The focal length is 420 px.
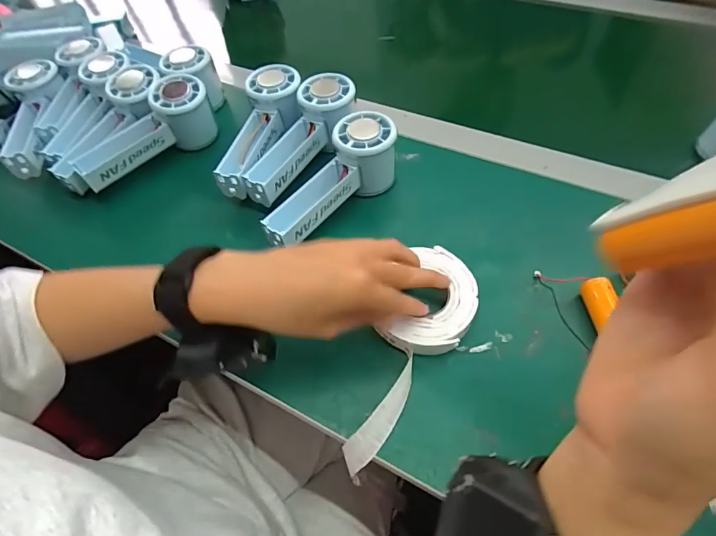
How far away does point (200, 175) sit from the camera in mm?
439

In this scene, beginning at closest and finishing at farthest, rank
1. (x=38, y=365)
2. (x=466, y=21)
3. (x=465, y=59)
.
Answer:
1. (x=38, y=365)
2. (x=466, y=21)
3. (x=465, y=59)

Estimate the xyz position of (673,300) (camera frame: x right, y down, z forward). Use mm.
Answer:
(116, 12, 154)

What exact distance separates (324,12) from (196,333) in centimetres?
76.2

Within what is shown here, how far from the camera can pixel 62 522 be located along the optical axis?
0.615ft

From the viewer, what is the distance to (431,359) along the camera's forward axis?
31.5cm

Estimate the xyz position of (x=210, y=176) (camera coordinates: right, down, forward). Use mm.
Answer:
(-154, -96, 438)

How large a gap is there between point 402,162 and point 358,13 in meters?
0.518

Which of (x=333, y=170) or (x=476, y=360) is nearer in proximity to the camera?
(x=476, y=360)

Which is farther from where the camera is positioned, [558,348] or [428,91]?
[428,91]

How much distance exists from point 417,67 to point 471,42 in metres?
0.134

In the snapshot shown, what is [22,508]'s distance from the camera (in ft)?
0.606

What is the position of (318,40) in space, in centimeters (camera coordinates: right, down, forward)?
(-8.3, -48.3, 88.9)

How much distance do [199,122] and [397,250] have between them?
290mm

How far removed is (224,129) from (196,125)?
49mm

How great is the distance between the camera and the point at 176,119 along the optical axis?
0.428 meters

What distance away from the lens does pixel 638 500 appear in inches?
5.76

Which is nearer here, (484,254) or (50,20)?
(484,254)

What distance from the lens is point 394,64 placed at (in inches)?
35.37

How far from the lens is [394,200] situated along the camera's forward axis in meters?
0.412

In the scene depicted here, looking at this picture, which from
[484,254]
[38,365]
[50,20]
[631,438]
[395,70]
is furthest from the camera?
[395,70]

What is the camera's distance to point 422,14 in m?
0.749

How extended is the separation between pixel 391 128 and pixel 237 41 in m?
0.508
